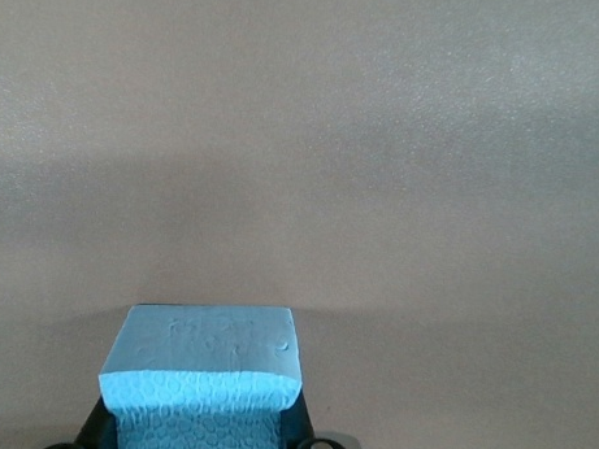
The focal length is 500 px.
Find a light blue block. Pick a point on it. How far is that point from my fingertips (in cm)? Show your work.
Where the fingertips would meet: at (202, 406), depth ≈ 16.4 cm
Light blue block: at (199, 380), depth ≈ 13.7 cm
Ahead = object depth - fingertip depth = 13.7 - 16.4 = -2.7 cm
Right of the fingertips ≈ 0.1 cm
Down from the fingertips ≈ -1.7 cm
Total distance = √(ahead² + right² + down²) = √((-2.7)² + 0.1² + (-1.7)²) = 3.2 cm
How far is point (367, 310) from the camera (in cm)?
19.1
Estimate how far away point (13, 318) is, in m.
0.195
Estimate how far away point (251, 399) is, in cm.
13.7
